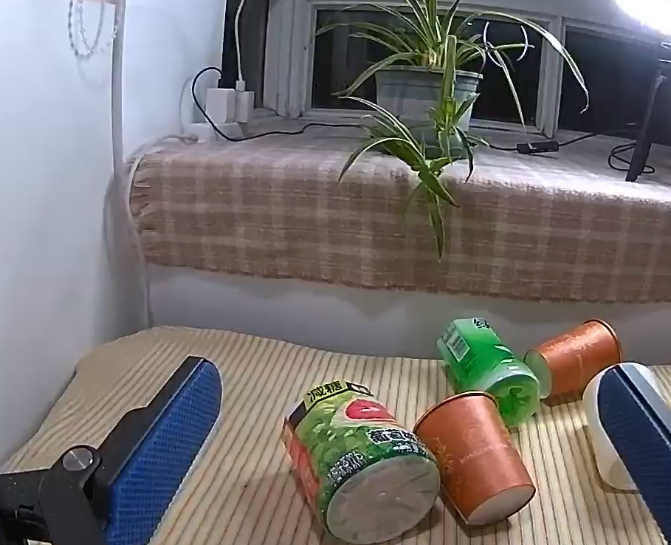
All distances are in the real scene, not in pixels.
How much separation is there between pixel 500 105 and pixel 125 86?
3.219ft

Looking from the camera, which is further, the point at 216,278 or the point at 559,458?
the point at 216,278

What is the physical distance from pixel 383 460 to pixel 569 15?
1.189 meters

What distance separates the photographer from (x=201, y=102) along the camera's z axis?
672mm

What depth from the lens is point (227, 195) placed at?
0.500m

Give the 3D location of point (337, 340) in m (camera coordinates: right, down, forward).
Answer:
(0.002, 0.081, 0.543)

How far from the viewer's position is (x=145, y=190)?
20.36 inches

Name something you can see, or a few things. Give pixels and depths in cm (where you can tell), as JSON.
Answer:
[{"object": "green bottle", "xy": [489, 371], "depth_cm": 36.1}, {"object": "label", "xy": [360, 459], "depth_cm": 24.4}, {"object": "plaid sill", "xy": [478, 227], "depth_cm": 46.1}, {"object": "plant", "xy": [430, 79]}]

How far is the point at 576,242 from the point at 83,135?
569 mm

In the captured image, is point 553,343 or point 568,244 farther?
point 568,244

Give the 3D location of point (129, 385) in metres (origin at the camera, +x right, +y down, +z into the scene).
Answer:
(-0.210, 0.115, 0.416)

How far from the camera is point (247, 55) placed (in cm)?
102.2

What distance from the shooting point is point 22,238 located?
0.381 m

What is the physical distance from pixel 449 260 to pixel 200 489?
1.112 ft

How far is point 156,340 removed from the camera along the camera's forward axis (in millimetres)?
498

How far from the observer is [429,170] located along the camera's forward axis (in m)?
0.388

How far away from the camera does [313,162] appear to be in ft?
1.622

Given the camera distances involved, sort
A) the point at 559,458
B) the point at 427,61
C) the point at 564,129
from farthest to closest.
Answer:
the point at 564,129 > the point at 427,61 > the point at 559,458
